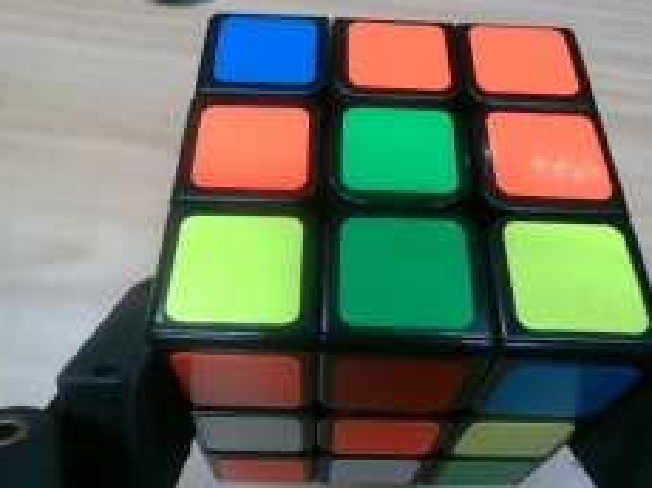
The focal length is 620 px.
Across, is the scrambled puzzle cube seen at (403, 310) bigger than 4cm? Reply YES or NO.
YES
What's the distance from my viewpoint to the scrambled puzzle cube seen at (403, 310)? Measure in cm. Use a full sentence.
The distance between the lens and the scrambled puzzle cube seen at (403, 310) is 6.5cm.
